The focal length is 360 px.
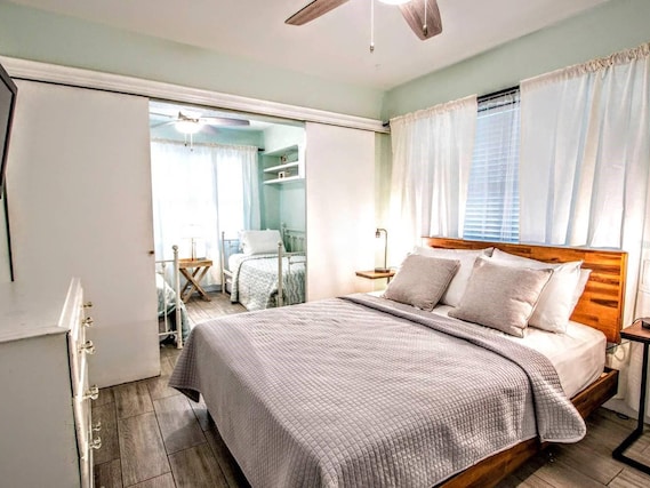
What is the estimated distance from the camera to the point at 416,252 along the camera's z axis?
10.2 ft

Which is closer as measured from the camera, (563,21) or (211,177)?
(563,21)

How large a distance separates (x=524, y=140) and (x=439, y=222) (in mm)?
969

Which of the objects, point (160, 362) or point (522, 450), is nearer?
point (522, 450)

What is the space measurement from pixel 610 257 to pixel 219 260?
4.68m

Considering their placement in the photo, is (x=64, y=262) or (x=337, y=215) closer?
(x=64, y=262)

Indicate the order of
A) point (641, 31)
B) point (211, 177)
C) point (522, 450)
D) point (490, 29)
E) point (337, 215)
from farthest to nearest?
point (211, 177)
point (337, 215)
point (490, 29)
point (641, 31)
point (522, 450)

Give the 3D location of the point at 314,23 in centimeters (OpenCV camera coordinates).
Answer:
(-7, -149, 244)

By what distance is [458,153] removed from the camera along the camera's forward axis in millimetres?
3095

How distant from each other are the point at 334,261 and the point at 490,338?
1.94 meters

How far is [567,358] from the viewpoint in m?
1.85

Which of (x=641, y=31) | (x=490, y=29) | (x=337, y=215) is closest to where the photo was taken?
(x=641, y=31)

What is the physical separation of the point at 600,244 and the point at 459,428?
1686 mm

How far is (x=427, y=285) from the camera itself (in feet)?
8.43

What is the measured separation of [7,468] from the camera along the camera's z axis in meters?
0.94

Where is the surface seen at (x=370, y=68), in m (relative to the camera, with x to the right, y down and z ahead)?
(0.41, -1.57, 3.22)

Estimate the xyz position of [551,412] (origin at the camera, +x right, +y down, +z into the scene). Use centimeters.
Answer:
(99, 74, 160)

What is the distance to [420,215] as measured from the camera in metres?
3.48

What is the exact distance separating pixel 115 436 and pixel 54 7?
264 centimetres

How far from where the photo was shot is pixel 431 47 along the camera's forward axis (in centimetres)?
281

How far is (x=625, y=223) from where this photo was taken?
2.16 meters

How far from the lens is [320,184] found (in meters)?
3.49

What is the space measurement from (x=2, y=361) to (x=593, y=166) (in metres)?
2.96
